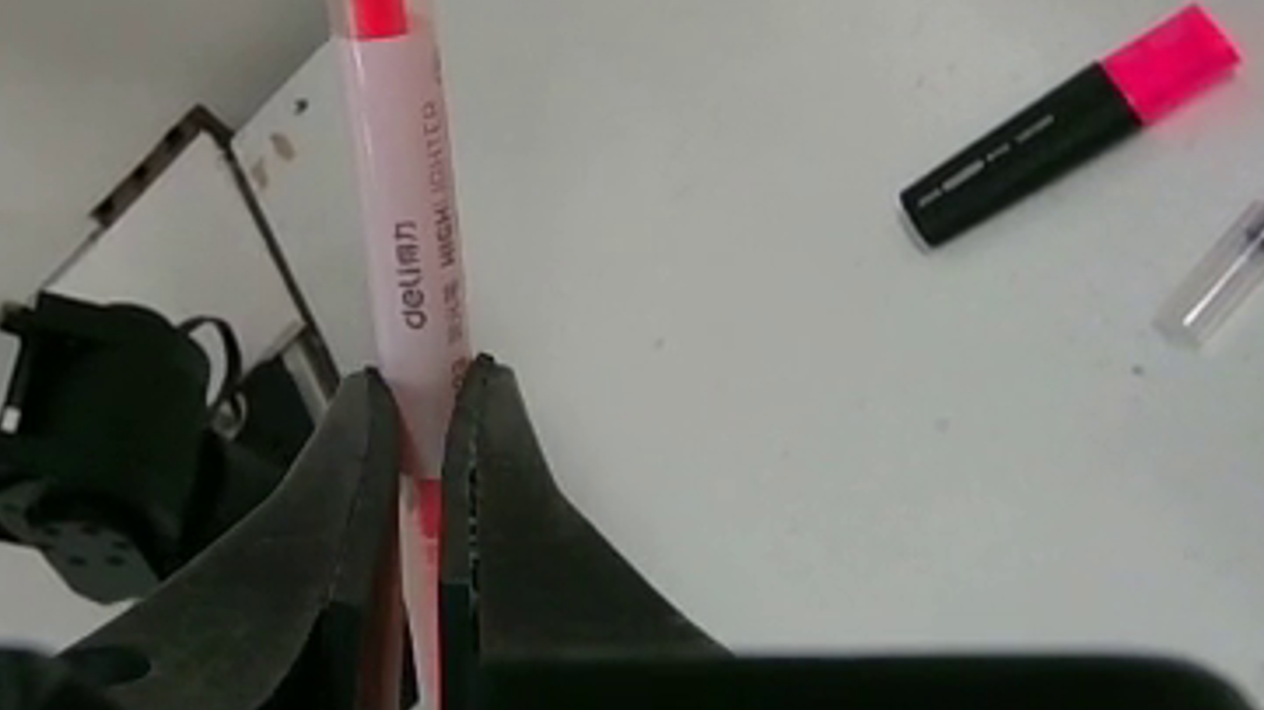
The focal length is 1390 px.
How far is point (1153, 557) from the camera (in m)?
0.35
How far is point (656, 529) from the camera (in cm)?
45.2
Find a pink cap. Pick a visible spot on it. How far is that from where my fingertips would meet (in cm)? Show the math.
Where the fingertips would meet: pixel (441, 398), depth ≈ 14.9 cm
Pink cap: pixel (1178, 54), depth ≈ 40.4 cm
Ahead = object depth - fingertip depth = 40.4 - 14.9 = 25.5 cm
Right of the fingertips ≈ 20.7 cm
Down from the fingertips ≈ -6.8 cm
Straight-line distance = √(ahead² + right² + down²) = √(25.5² + 20.7² + (-6.8)²) = 33.5 cm
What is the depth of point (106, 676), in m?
0.07
